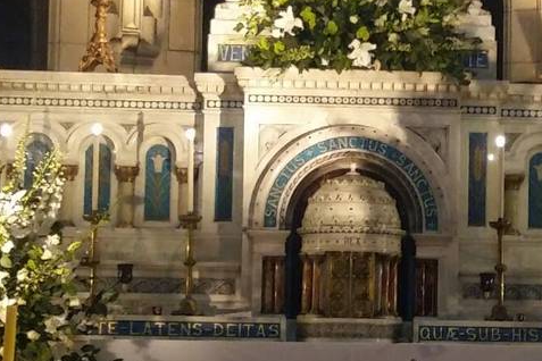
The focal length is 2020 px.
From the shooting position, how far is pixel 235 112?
540 inches

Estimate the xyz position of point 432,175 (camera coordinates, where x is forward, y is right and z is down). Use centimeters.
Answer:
(1331, 107, -3)

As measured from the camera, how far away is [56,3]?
62.1 feet

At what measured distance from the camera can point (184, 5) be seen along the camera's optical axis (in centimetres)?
1965

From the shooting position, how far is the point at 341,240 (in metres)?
12.8

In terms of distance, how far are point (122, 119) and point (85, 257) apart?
111 centimetres

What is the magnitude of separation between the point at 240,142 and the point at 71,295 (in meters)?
2.55

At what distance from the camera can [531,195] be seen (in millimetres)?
13803

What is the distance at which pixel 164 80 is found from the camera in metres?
13.8

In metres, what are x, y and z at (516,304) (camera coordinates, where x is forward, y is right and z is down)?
(13.46, 1.64, 0.83)

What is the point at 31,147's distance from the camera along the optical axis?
13920 millimetres

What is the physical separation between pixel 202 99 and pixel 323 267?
1.63 metres

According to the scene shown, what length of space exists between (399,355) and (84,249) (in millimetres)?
2581

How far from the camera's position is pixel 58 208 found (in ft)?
43.1

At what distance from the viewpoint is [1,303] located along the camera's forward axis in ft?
36.2

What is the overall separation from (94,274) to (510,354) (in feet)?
9.25

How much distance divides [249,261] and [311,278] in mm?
467

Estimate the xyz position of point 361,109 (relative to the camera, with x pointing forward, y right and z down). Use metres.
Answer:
(13.40, 0.60, -0.47)
